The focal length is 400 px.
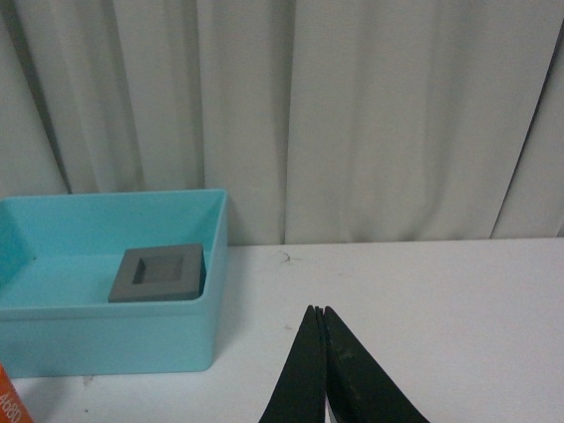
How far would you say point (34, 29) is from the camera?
1.519ft

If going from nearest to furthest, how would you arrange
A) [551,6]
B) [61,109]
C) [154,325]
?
[154,325], [551,6], [61,109]

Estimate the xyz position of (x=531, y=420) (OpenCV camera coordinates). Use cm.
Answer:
(22.9, 19.2, 36.1)

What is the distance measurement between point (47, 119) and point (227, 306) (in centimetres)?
34.9

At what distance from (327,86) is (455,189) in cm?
24.4

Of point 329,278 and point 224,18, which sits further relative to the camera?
point 329,278

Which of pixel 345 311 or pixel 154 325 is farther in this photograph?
pixel 345 311

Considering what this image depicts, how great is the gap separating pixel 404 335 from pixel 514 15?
0.374 m

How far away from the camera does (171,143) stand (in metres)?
0.520

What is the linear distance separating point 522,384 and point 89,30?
1.964ft

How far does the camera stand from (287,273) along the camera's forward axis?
1.800 feet

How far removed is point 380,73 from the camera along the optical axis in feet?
1.597

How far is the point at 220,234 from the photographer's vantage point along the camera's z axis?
0.477 metres

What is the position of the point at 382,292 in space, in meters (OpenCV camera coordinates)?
(0.130, 0.106, 0.515)

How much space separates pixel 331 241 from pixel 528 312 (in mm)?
272

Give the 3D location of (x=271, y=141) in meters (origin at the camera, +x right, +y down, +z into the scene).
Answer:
(-0.014, -0.092, 0.528)

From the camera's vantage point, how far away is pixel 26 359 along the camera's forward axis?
380mm

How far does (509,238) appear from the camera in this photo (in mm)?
625

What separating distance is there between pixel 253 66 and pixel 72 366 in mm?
386

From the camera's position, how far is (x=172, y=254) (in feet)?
1.470

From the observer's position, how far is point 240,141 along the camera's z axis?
522 mm

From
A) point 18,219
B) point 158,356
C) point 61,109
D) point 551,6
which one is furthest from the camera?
point 18,219

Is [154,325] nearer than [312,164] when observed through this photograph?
Yes
